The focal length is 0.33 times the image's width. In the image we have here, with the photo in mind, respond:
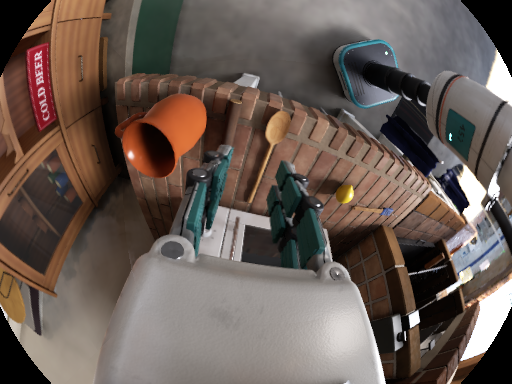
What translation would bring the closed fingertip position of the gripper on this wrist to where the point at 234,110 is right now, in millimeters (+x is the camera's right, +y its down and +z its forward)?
(-38, -155, 158)

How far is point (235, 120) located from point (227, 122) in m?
0.017

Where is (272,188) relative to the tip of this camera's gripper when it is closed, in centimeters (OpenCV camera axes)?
(2.1, 0.3, 1.8)

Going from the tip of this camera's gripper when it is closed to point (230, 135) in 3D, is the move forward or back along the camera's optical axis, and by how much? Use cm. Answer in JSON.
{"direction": "forward", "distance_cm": 19.9}

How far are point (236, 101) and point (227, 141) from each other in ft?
0.302

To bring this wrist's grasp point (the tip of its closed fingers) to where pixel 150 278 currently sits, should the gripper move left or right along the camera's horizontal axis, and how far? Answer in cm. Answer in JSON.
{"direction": "left", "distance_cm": 2.4}

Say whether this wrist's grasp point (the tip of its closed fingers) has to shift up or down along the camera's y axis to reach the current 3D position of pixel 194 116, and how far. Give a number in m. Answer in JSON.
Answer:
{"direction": "up", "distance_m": 0.124}

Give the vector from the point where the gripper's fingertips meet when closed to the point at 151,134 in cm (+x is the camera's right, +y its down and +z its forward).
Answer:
(-20.8, -11.1, 13.6)

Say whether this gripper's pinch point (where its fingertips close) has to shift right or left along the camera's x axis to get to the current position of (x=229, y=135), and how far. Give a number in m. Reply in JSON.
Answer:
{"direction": "left", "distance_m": 0.053}

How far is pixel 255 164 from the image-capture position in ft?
1.411

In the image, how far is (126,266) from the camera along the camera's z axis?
66.6 centimetres

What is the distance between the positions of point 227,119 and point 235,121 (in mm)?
17

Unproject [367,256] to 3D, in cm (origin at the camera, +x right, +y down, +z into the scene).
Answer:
(50.0, 28.9, 60.5)

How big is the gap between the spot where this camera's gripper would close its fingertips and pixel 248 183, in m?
0.330

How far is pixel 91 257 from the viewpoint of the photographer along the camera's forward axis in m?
0.593

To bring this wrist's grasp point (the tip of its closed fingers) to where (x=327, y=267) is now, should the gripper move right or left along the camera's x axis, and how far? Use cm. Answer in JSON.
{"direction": "right", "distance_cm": 3.3}

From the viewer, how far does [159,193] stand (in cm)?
53.9

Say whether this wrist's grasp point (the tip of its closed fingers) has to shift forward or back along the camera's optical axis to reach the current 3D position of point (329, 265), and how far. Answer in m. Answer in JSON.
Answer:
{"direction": "back", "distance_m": 0.088}

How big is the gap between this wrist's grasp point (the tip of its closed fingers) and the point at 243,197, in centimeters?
37.4

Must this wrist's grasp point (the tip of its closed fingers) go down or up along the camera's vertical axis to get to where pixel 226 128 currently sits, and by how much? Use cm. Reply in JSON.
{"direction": "up", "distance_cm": 12.8}
